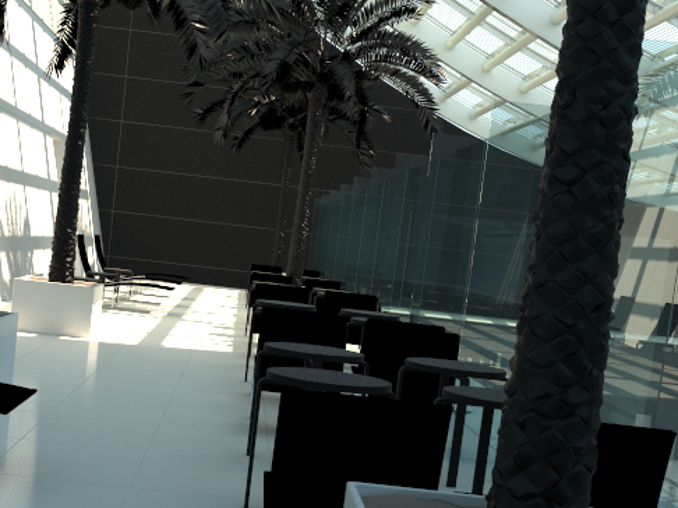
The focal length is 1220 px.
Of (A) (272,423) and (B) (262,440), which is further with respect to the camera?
(A) (272,423)

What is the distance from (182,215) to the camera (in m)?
34.0

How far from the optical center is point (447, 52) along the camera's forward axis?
91.2ft

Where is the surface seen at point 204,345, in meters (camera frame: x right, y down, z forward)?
(-1.77, 1.20, 15.84)

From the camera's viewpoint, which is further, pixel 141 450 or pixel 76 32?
pixel 76 32

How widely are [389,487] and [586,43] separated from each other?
1.63m

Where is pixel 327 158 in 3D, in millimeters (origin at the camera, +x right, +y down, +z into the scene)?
(-355, -2602, 34243)

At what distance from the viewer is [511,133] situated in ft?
29.8

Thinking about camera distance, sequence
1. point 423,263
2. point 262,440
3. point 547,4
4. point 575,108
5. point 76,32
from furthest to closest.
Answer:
point 547,4
point 76,32
point 423,263
point 262,440
point 575,108

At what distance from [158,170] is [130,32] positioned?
3.78 meters

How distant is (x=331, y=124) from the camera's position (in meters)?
34.3

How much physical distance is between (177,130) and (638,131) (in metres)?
28.4

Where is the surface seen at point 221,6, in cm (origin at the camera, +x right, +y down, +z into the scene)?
(-140, -289, 1467)

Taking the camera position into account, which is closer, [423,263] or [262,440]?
[262,440]

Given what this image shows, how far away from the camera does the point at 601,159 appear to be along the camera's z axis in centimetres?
382

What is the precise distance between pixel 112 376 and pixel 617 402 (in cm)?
640

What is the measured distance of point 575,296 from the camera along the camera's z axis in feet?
12.5

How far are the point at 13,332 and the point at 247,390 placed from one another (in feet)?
9.15

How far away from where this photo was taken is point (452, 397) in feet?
21.3

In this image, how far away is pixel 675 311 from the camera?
621 cm

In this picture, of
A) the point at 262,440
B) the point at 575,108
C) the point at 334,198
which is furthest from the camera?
the point at 334,198

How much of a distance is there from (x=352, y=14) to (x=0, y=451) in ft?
54.7

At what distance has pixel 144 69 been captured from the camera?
3384 centimetres
